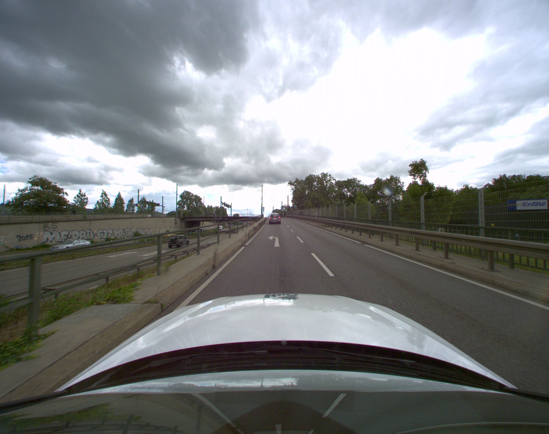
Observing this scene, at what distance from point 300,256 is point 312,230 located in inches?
456

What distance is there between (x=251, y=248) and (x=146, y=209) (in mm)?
76992

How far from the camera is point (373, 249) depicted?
29.5 ft

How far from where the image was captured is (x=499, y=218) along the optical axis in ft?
18.6

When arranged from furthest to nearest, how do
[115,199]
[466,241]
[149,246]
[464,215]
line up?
[115,199] > [149,246] > [464,215] > [466,241]

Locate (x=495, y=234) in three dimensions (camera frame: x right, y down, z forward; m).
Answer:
(6.16, 0.52, 5.81)

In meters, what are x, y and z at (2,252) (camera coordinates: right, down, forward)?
(-34.26, 4.46, 25.48)

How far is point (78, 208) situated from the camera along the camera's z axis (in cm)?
5378

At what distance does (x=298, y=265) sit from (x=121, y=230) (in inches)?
2094

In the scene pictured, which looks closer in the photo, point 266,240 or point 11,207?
point 266,240

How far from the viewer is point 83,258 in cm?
1995

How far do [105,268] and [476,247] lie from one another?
1968 centimetres

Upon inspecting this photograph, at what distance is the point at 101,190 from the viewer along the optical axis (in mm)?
55288

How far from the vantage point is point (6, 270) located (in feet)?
46.6

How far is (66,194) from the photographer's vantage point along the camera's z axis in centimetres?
4310

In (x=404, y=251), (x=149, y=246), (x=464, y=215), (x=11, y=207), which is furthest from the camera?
(x=11, y=207)

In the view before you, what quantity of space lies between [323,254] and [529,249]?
203 inches

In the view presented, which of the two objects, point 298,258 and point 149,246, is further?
point 149,246

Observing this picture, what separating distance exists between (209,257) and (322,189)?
60364 mm

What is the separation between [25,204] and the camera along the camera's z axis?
39264mm

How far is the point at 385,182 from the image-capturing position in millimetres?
78433

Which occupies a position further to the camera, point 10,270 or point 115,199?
point 115,199

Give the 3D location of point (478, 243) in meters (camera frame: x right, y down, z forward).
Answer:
(5.20, 0.71, 5.33)
